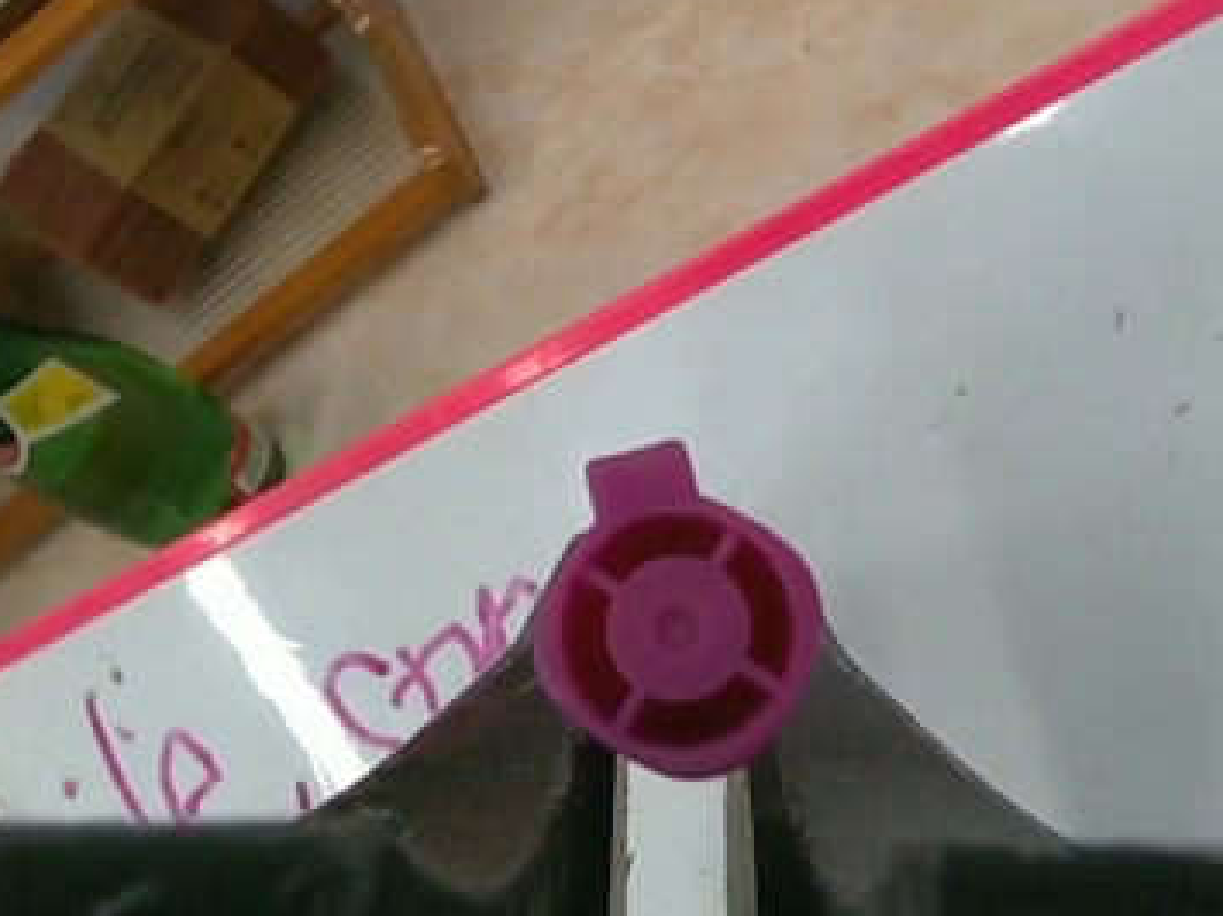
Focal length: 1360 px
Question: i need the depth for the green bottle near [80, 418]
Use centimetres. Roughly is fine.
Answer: Looks like 48 centimetres.

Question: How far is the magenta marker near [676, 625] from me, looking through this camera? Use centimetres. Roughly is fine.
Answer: Roughly 8 centimetres from the viewpoint.

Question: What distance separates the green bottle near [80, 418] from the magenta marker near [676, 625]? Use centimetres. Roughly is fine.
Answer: approx 46 centimetres

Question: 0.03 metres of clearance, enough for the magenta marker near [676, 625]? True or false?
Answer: True.

